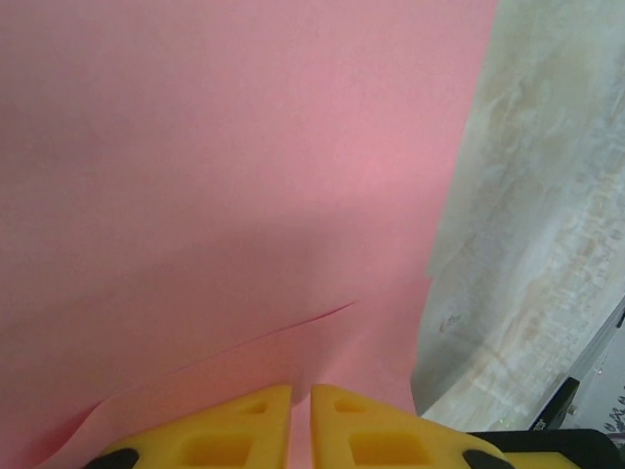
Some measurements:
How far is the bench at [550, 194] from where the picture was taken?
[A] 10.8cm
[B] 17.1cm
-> [B]
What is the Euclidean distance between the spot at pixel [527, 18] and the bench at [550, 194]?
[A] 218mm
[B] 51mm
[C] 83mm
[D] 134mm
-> [C]
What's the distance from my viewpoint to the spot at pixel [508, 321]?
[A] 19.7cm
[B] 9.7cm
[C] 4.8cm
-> [A]
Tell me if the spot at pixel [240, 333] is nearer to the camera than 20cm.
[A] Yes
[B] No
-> [A]
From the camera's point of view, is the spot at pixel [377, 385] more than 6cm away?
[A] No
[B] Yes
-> [B]
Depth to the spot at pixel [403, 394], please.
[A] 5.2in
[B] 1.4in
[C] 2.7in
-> [A]
